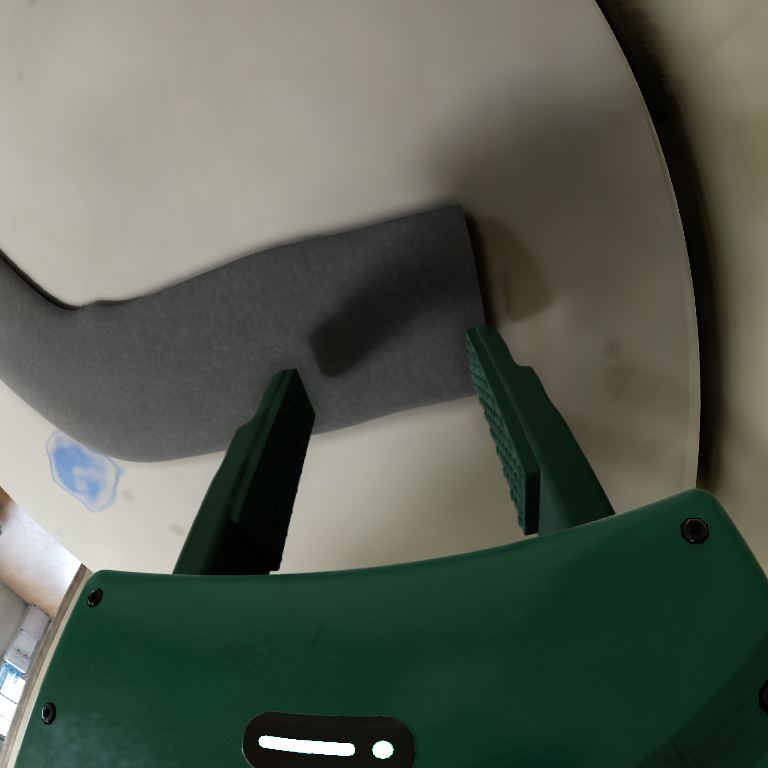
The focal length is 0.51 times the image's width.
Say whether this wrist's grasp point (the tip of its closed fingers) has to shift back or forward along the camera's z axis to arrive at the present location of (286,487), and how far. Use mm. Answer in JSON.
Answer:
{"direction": "back", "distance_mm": 40}

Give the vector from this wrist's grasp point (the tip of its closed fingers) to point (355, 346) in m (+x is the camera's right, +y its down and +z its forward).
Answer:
(-0.012, -0.007, 0.007)

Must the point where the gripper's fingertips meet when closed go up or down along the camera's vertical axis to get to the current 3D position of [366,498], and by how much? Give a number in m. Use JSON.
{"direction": "down", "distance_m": 0.072}

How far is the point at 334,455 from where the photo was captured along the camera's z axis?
0.195 meters

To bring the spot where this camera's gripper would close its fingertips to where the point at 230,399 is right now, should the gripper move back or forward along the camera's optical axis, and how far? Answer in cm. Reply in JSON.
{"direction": "forward", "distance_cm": 2.1}

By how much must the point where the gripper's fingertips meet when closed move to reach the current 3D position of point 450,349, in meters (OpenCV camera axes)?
(0.026, -0.006, 0.006)

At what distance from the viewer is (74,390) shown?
6.55 inches

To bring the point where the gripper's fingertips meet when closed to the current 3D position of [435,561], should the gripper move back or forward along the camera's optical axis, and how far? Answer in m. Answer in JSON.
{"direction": "back", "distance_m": 0.100}

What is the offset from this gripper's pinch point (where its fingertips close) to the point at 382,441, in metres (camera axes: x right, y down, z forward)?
(-0.001, 0.036, 0.044)

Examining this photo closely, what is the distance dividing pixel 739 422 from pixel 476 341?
0.704 feet

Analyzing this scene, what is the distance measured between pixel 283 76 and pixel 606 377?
19.1 centimetres

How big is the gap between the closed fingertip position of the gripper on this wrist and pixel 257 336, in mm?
53

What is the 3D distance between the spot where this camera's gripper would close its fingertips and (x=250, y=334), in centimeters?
5.6

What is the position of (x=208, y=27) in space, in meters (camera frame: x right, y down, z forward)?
(-0.066, -0.135, 0.092)

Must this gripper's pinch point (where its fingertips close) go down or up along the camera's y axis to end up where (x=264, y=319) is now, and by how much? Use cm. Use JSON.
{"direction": "up", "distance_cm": 1.8}

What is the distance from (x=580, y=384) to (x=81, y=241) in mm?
248

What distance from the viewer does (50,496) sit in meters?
0.234

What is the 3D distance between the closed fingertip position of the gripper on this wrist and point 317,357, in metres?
0.029

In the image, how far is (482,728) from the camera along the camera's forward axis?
2.6 cm

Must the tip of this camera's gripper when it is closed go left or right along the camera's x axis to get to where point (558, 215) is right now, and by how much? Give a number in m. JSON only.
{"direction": "right", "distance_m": 0.067}
